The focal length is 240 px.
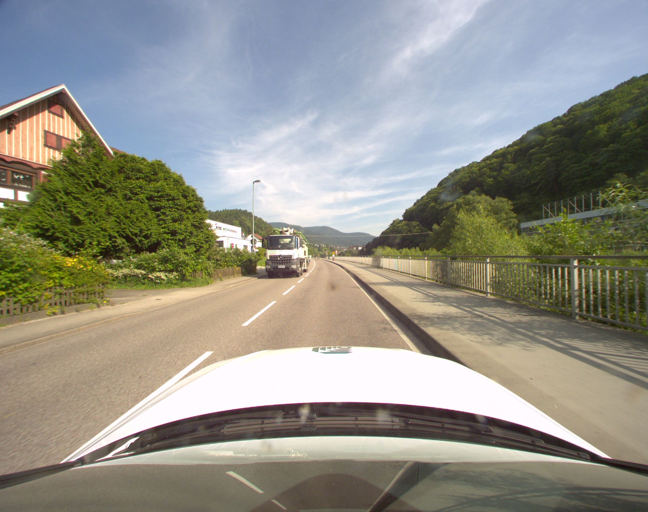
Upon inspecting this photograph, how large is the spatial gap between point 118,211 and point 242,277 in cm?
787

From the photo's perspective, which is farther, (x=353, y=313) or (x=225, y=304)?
(x=225, y=304)

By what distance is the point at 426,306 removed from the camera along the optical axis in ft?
20.1

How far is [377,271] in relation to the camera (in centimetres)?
1874

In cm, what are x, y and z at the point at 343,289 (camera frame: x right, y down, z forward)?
(68, 155, 1084)

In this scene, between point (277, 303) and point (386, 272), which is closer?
point (277, 303)

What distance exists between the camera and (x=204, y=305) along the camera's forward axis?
7883mm

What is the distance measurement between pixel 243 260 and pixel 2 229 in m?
13.5

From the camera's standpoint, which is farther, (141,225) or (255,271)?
(255,271)

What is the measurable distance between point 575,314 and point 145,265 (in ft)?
53.2

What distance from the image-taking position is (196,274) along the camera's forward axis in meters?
12.5

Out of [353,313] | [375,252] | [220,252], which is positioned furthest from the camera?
[375,252]

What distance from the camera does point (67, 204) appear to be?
491 inches

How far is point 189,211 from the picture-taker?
17.7 metres

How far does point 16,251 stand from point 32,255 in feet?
2.93

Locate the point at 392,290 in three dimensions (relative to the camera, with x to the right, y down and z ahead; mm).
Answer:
(2402, 1307, 9053)

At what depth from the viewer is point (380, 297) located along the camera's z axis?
7985mm

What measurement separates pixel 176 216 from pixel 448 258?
1634 centimetres

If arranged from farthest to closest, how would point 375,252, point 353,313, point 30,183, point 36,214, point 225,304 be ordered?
point 375,252
point 30,183
point 36,214
point 225,304
point 353,313

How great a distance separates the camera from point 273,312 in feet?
22.0

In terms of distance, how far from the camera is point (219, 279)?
15.1 m

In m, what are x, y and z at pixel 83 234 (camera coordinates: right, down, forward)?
(-11.99, -0.95, 11.84)

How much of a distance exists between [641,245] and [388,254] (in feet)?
62.6
